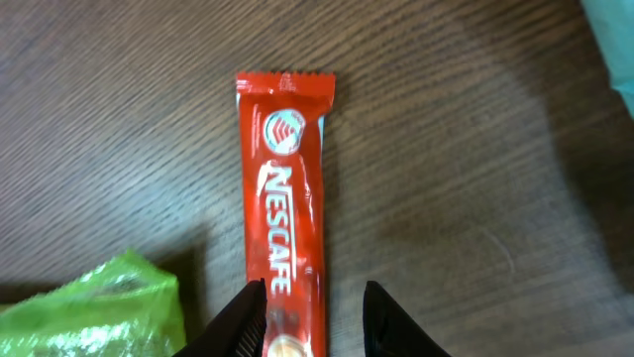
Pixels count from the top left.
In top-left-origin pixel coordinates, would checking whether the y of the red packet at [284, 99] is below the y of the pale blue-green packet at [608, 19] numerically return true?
no
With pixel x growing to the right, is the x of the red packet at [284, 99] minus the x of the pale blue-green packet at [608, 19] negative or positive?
negative
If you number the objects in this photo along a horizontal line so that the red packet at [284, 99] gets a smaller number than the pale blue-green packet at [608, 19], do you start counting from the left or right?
left
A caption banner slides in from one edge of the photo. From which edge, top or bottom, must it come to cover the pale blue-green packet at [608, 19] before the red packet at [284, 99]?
top
